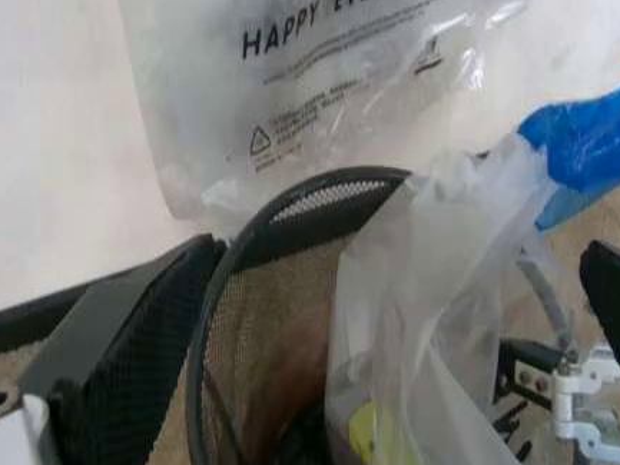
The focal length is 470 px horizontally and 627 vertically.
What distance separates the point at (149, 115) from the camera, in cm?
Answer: 34.2 centimeters
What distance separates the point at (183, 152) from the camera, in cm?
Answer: 35.8 centimeters
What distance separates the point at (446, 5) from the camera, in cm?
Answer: 43.0 centimeters
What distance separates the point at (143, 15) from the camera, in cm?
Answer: 30.5 centimeters
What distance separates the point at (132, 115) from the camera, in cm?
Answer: 44.0 centimeters
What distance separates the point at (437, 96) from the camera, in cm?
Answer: 47.9 centimeters
